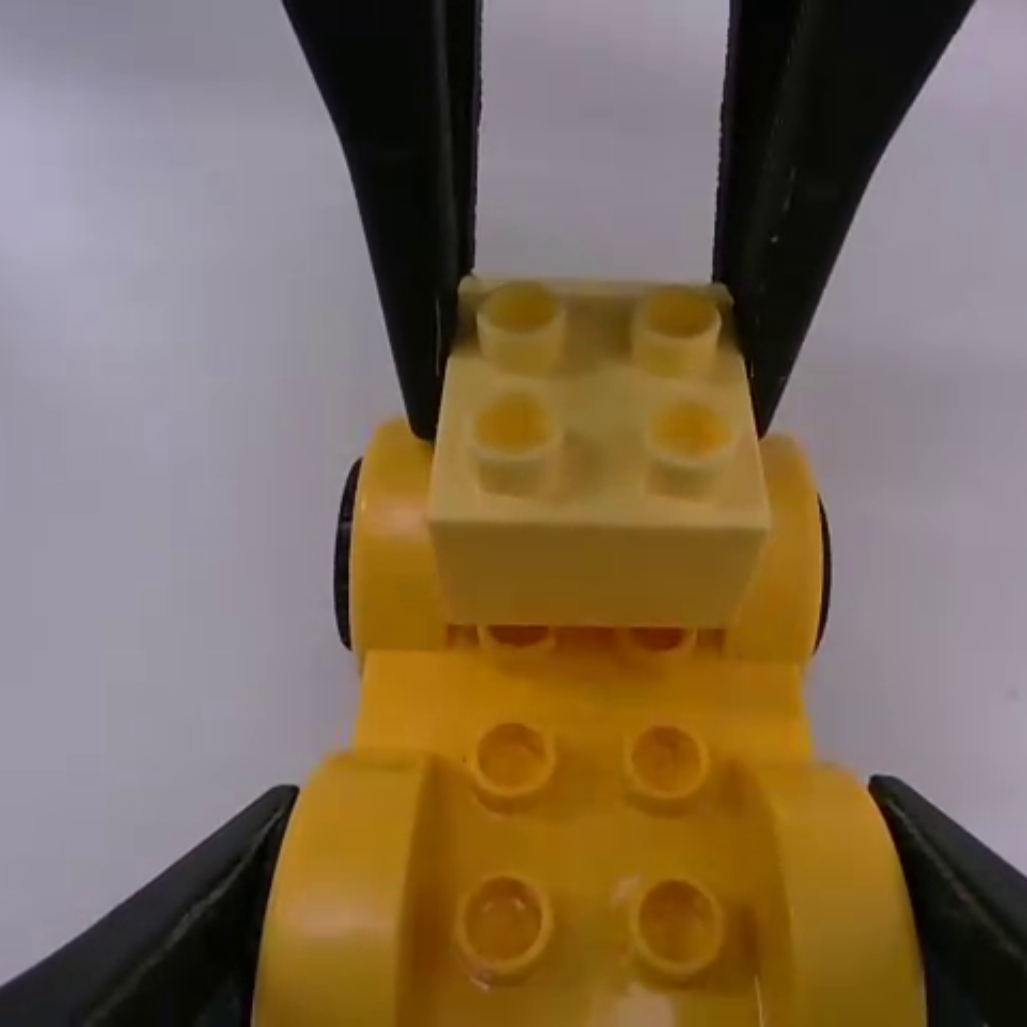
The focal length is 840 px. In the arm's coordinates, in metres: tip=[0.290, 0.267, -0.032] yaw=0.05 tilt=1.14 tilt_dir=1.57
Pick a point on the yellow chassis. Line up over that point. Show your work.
Yellow chassis: at (580, 709)
Where the gripper would land: (588, 831)
Offset right in the picture ≈ -0.001 m
Offset up in the picture ≈ 0.011 m
Picture right, in the arm's axes = (cos(yaw), sin(yaw)) = (cos(0.05), sin(0.05)) = (0.999, 0.050)
Picture up, in the arm's axes = (-sin(yaw), cos(yaw)) = (-0.050, 0.999)
Move = offset right * picture right + offset up * picture up = -0.001 * (0.999, 0.050) + 0.011 * (-0.050, 0.999) = (-0.002, 0.011) m
New position = tip + move = (0.290, 0.267) + (-0.002, 0.011) = (0.288, 0.278) m
Distance to move = sqrt((-0.002)^2 + 0.011^2) = 0.011 m
Lined up before moving (within 0.02 m)? 0.011 < 0.02, so yes
